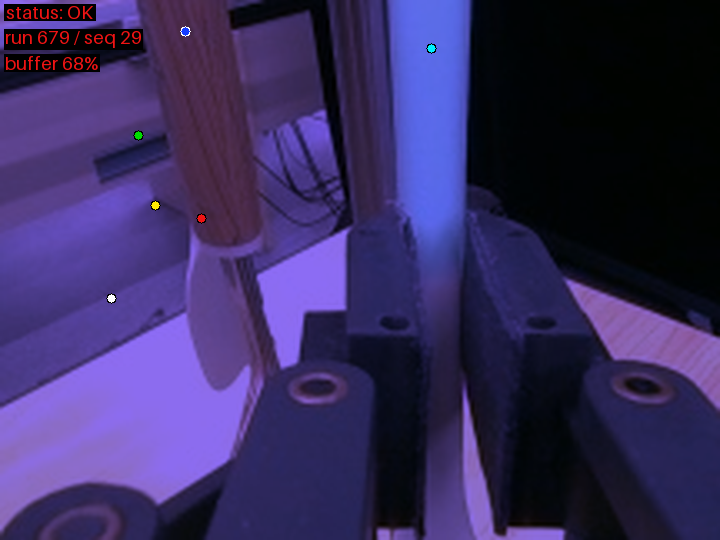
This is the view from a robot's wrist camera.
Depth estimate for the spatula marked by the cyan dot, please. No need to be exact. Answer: 0.1m.
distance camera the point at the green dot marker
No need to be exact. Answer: 1.6m.
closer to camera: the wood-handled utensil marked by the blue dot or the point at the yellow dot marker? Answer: The wood-handled utensil marked by the blue dot.
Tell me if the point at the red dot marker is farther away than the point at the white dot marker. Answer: No.
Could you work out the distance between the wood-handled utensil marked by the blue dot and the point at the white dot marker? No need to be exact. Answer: 1.8m.
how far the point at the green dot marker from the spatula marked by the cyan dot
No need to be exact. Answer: 1.6m.
